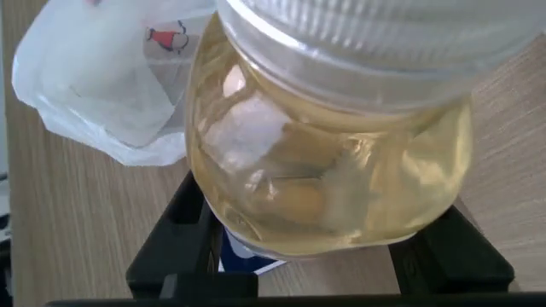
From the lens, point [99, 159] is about 284 mm away.
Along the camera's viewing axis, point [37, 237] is 242 mm out.
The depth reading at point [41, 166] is 267 mm.
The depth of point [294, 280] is 274 mm.
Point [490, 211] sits 297 mm from the camera.
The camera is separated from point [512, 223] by 280 mm.
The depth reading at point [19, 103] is 289 mm.
